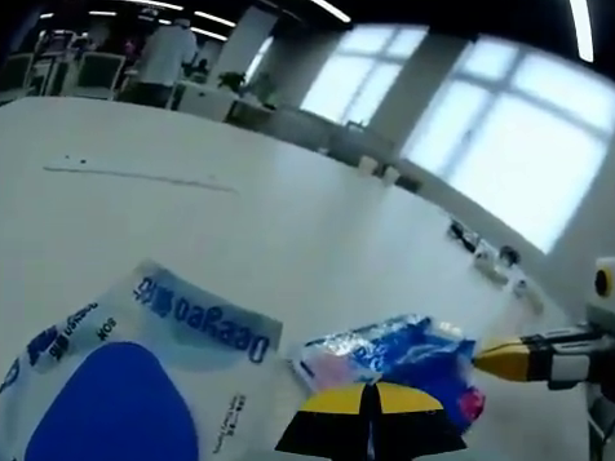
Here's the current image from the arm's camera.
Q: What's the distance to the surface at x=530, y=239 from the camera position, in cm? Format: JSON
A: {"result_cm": 155.5}
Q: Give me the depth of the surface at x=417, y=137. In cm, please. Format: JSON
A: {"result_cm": 250.2}
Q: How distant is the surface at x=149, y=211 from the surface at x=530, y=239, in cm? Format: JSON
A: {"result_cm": 223.2}
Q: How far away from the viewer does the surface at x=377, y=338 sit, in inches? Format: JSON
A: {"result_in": 6.9}
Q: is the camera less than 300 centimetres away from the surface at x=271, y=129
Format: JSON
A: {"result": true}
